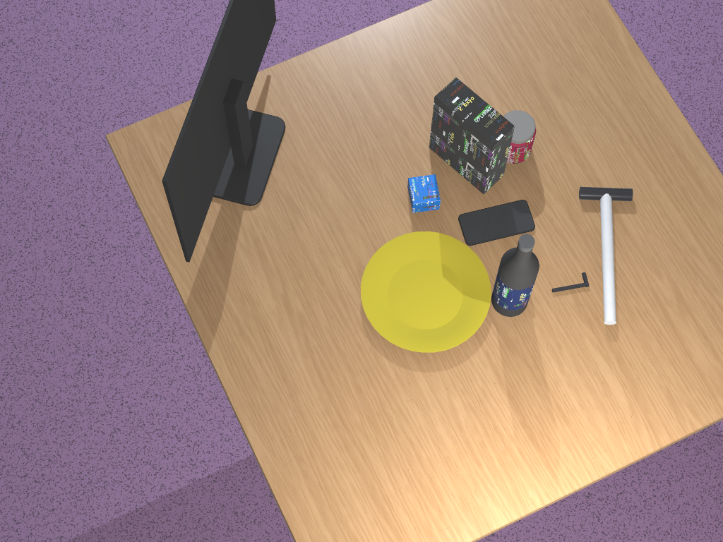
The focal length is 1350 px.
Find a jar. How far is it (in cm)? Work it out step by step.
Position in the image: (521, 135)
Edges: (518, 110), (522, 161)
Size in the image = √((522 − 518)² + (161 − 110)²) = 51 px
True size ≈ 11.4 cm
Distance = focal length × true size ÷ size in the image = 1350 × 11.4 ÷ 51 = 301.8 cm
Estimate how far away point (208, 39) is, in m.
3.885
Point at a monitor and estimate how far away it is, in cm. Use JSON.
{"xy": [224, 126], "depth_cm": 272.1}
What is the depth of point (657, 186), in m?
2.894
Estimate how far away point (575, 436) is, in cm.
268.3
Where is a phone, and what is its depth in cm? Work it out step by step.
Position in the image: (496, 222)
Edges: (461, 231), (531, 214)
Size in the image = √((531 − 461)² + (231 − 214)²) = 72 px
True size ≈ 15.2 cm
Distance = focal length × true size ÷ size in the image = 1350 × 15.2 ÷ 72 = 285.0 cm
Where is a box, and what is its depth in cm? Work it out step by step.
Position in the image: (470, 135)
Edges: (433, 104), (505, 165)
Size in the image = √((505 − 433)² + (165 − 104)²) = 94 px
True size ≈ 20.5 cm
Distance = focal length × true size ÷ size in the image = 1350 × 20.5 ÷ 94 = 294.4 cm
